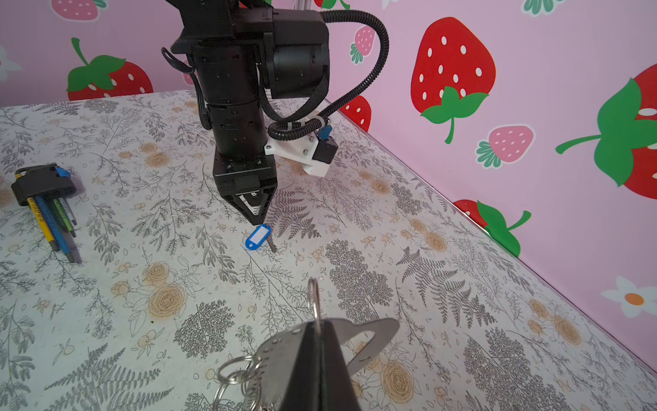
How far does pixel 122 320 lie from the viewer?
27.9 cm

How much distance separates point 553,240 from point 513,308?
155 mm

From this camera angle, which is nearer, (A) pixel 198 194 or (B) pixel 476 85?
(A) pixel 198 194

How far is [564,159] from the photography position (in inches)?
16.53

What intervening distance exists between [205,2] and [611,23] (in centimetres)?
50.6

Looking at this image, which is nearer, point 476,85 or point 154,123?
point 476,85

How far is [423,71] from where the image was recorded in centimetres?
54.3

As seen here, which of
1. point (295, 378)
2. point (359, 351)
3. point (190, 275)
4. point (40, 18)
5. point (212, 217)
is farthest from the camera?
point (40, 18)

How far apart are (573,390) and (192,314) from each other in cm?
49.7

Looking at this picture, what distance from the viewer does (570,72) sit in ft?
1.25

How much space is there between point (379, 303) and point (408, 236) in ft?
0.47

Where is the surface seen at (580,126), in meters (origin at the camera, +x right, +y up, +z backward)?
(0.386, 0.114, -0.394)

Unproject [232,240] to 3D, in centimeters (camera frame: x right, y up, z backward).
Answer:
(-14.4, -4.9, -37.4)

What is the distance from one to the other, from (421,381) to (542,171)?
38.5 centimetres

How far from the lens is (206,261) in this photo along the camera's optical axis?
34.5 centimetres

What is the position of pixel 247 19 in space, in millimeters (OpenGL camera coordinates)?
(-68, 147, -203)

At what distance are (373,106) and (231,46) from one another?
20.45 inches

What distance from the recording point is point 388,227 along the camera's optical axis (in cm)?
46.7

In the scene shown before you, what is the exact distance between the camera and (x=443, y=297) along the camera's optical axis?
1.300ft

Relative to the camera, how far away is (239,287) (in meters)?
0.33

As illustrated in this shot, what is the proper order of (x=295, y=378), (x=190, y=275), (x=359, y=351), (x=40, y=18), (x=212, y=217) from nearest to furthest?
(x=295, y=378) < (x=359, y=351) < (x=190, y=275) < (x=212, y=217) < (x=40, y=18)

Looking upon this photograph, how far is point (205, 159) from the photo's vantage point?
474 millimetres

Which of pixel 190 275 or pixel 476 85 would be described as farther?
pixel 476 85
